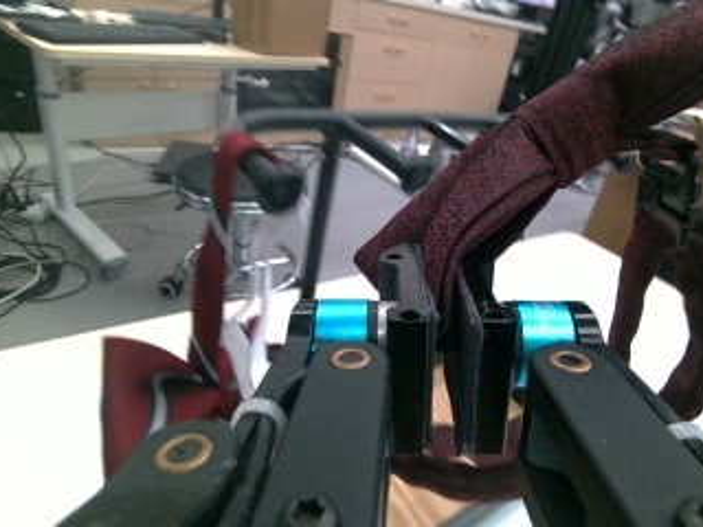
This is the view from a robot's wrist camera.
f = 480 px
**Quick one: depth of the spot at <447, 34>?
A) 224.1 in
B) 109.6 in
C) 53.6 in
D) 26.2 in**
B

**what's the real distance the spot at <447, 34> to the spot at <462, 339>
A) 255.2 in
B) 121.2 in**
B

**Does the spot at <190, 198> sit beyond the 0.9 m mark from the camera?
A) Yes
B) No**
A

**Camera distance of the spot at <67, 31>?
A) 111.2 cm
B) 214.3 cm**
A

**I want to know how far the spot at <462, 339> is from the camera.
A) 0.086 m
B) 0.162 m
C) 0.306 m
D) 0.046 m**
A

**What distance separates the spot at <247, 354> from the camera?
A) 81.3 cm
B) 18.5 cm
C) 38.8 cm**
B

